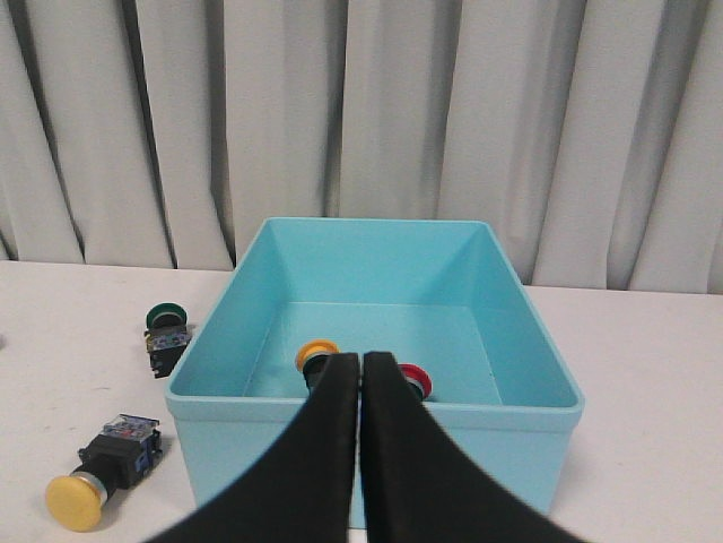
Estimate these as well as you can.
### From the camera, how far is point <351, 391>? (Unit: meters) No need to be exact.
0.09 m

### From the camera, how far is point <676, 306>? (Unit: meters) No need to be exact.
0.64 m

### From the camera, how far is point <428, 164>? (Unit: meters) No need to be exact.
0.64 m

